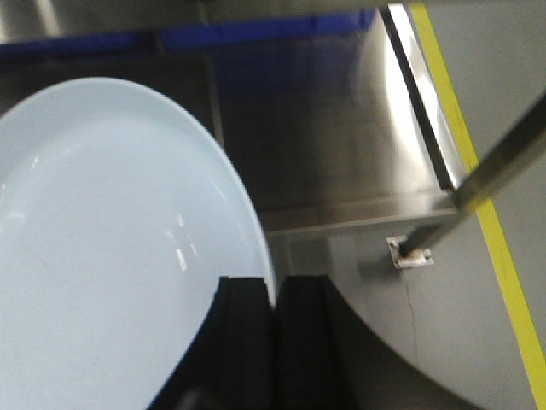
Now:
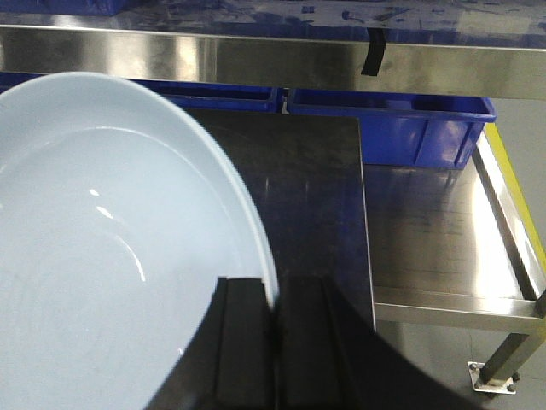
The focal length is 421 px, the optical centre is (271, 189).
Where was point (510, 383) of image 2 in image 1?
[427, 253]
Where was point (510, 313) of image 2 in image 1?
[429, 210]
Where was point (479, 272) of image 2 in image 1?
[394, 164]
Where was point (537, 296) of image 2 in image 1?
[455, 186]
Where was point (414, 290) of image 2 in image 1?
[331, 205]
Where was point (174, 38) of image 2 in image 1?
out of view
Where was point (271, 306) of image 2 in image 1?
on the gripper
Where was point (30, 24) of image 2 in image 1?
out of view
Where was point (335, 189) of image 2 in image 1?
hidden
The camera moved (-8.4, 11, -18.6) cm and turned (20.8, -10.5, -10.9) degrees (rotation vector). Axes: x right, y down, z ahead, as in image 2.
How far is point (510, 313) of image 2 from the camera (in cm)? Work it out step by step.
In image 1: (429, 210)
Lens distortion: small
With the camera's turn undone = (429, 210) rotated by (-20.8, 10.5, 10.9) degrees = (524, 430)
Parallax in y = 430 - 313 = 117 px
Pixels from centre = 430 - 189 = 241 px
Depth = (focal length · move down - pixels from centre · move ahead) / parallax = (421 · 11 - 241 · (-18.6)) / 117 = (4631 - (-4482.6)) / 117 = 9113.6 / 117 = 77.9 cm
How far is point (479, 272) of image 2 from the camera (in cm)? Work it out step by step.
In image 1: (394, 164)
Lens distortion: small
With the camera's turn undone = (394, 164) rotated by (-20.8, 10.5, 10.9) degrees = (481, 361)
Parallax in y = 361 - 272 = 89 px
Pixels from centre = 361 - 189 = 172 px
Depth = (focal length · move down - pixels from centre · move ahead) / parallax = (421 · 11 - 172 · (-18.6)) / 89 = (4631 - (-3199.2)) / 89 = 7830.2 / 89 = 88.0 cm
